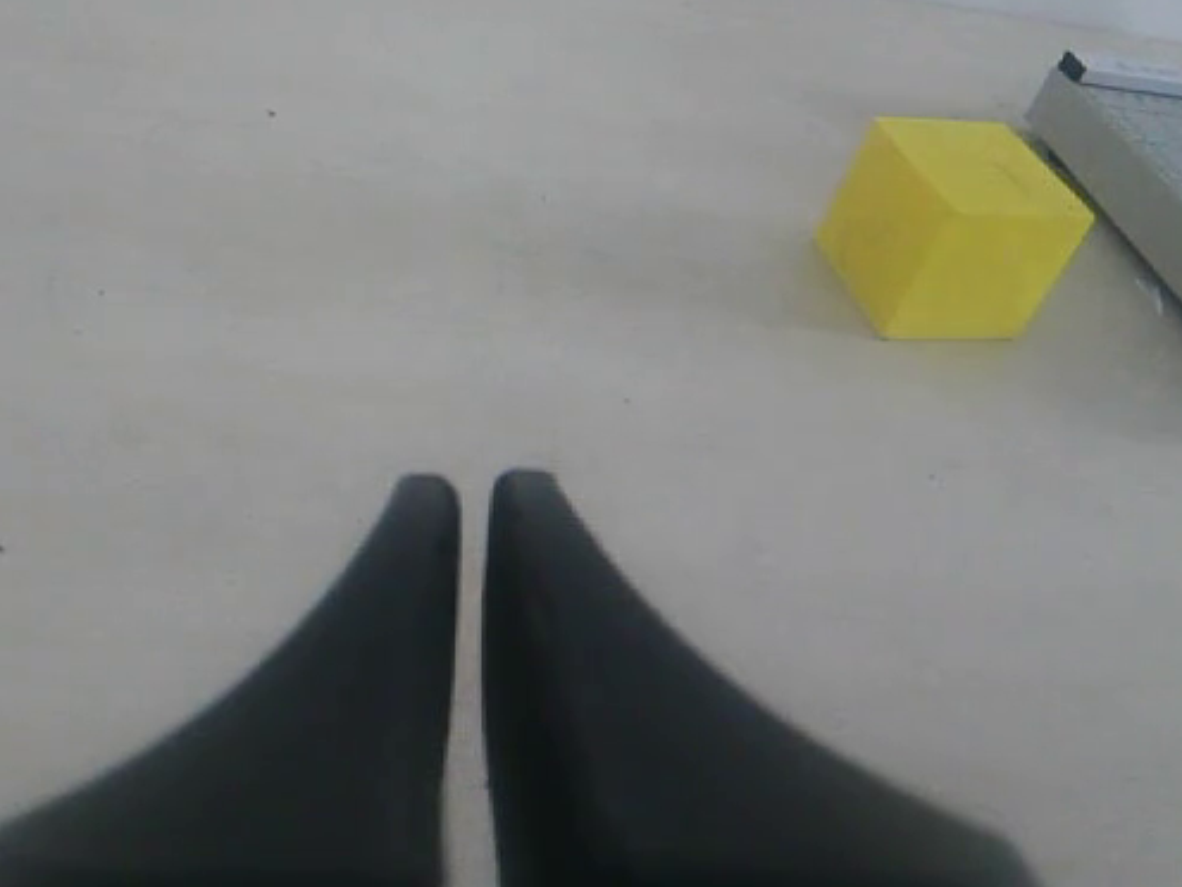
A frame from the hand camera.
Would the yellow cube make it through a 0.04 metres-wide passage? -> no
